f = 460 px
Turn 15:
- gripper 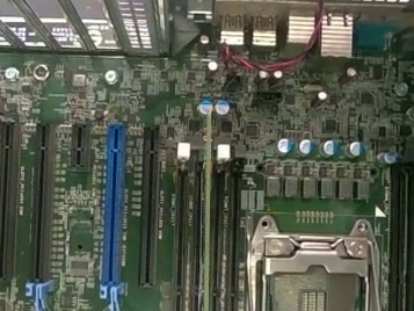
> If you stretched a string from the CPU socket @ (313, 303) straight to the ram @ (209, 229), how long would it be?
about 2.9 inches
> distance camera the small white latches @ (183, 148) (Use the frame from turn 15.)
about 9.8 inches
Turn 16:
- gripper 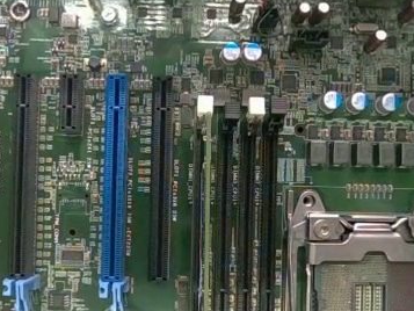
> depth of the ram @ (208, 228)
about 7.9 inches
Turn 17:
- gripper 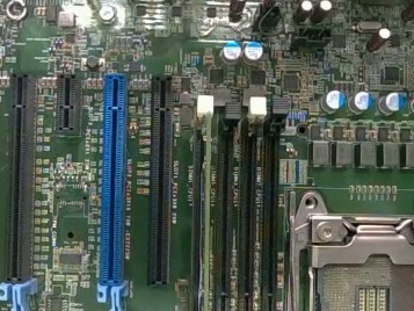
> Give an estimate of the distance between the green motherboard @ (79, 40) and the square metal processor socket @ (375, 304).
about 7.0 inches
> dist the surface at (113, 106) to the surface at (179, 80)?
about 1.3 inches
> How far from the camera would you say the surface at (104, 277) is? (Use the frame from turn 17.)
about 7.5 inches
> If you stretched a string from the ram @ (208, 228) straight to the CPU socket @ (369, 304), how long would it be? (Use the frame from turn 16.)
about 3.2 inches
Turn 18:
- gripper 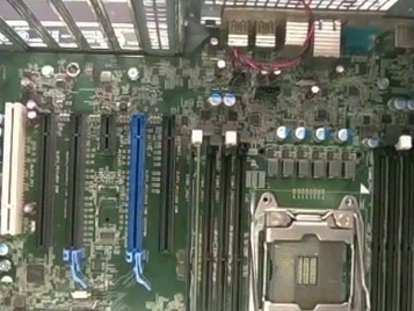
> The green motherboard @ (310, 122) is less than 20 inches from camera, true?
yes
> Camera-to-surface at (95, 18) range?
about 10.0 inches
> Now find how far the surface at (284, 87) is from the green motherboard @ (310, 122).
about 1.2 inches
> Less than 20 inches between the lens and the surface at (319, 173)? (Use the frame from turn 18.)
yes
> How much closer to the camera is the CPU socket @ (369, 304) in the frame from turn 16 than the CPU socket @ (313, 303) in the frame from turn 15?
2.1 inches
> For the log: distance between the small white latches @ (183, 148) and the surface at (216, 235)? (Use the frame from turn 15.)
about 2.1 inches
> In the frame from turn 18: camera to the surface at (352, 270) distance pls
about 12.0 inches
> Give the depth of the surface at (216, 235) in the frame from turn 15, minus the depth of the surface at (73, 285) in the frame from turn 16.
2.4 inches
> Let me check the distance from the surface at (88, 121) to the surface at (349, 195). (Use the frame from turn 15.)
about 6.2 inches
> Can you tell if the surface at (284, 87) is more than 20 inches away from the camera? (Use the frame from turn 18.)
no
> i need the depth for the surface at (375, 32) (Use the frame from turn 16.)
about 8.3 inches
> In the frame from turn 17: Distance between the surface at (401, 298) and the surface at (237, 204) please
about 3.3 inches
